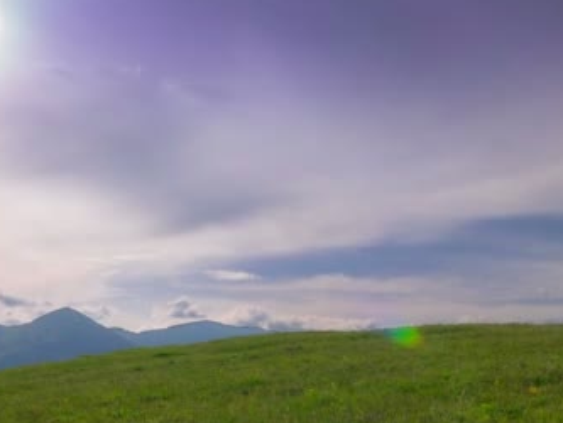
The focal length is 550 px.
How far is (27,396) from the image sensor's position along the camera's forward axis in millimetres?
25305

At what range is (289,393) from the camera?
64.7ft

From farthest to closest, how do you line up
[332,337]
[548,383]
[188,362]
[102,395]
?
[332,337]
[188,362]
[102,395]
[548,383]

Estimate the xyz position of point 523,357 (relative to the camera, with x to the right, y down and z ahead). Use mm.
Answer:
(9035, 5562, 22065)

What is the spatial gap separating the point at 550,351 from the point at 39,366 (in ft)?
126

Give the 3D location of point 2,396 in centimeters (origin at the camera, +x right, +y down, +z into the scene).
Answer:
(-1425, 951, 2678)

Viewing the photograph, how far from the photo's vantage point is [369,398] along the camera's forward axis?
1684 cm

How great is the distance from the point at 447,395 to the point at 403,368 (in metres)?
6.53

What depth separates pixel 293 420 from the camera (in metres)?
14.7

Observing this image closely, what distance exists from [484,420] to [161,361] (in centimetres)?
2846

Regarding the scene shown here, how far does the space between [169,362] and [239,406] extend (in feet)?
65.3

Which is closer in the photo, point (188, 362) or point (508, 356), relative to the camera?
point (508, 356)

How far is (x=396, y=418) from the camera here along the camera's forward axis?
1369 cm

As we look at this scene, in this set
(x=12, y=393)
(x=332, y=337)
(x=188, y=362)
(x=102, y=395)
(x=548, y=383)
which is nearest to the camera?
(x=548, y=383)

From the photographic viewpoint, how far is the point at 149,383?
84.7 ft

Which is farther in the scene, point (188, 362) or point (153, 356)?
point (153, 356)

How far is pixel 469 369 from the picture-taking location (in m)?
20.4

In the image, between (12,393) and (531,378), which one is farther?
(12,393)

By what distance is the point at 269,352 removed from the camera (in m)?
35.5

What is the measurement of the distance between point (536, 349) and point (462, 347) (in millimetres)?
3992

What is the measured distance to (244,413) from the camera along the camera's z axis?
16.2 metres

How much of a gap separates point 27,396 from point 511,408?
2138 cm

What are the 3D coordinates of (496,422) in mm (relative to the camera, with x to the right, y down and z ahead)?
(4669, 4660, 12823)
